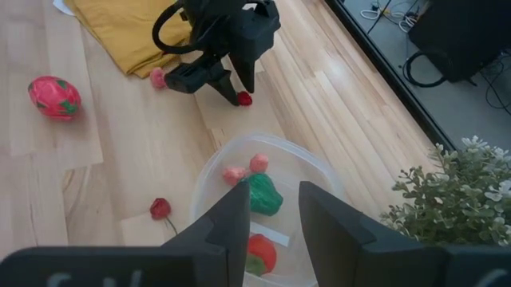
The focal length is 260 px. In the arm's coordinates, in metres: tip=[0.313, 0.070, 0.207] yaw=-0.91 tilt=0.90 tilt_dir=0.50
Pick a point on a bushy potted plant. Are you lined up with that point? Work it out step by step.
Bushy potted plant: pixel (457, 212)
Where the gripper would land, going straight down: (224, 257)
Gap right in the image ~ 0.184 m
Gap up in the image ~ 0.023 m
Image right, in the arm's axes = (cos(yaw), sin(yaw)) = (cos(-0.91), sin(-0.91)) = (0.614, -0.790)
Image up, in the arm's axes = (-sin(yaw), cos(yaw)) = (0.790, 0.614)
Move = gap right * image right + gap up * image up = 0.184 * (0.614, -0.790) + 0.023 * (0.790, 0.614) = (0.131, -0.131) m
Goal = tip + move = (0.313, 0.070) + (0.131, -0.131) = (0.444, -0.061) m
Distance to move = sqrt(0.131**2 + (-0.131)**2) = 0.185 m
Lined up (within 0.02 m)? 0.185 >= 0.02, so no
